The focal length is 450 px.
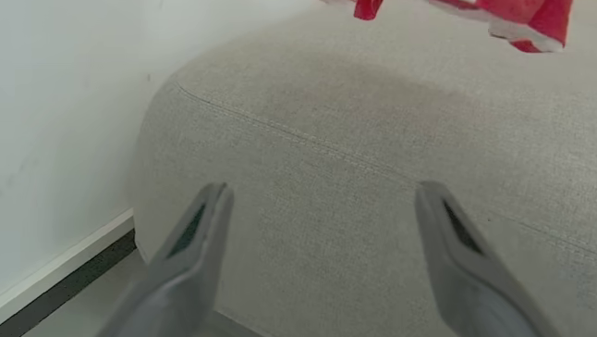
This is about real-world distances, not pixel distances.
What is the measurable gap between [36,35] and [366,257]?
371 millimetres

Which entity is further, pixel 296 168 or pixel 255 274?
pixel 255 274

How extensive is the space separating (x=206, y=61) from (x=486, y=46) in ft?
1.05

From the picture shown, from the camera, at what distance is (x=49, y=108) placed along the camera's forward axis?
0.47 meters

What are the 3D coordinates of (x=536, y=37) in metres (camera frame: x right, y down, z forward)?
(0.161, -0.088, 0.295)

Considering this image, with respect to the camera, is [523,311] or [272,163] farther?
[272,163]

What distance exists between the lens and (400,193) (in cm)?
34.6

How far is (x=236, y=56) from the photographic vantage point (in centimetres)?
45.3

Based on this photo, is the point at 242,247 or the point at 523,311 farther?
the point at 242,247

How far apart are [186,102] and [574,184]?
1.098 ft

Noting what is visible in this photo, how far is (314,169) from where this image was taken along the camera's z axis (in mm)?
368

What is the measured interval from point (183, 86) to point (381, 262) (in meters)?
0.24

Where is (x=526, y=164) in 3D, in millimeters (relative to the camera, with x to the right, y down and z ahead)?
(178, -3, 346)

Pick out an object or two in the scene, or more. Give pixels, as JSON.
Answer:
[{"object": "seat", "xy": [439, 177]}]

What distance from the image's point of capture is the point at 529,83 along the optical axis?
43.9 centimetres

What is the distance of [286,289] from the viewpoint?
16.01 inches

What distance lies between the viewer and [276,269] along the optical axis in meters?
0.40

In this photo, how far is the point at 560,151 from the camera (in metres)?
0.36
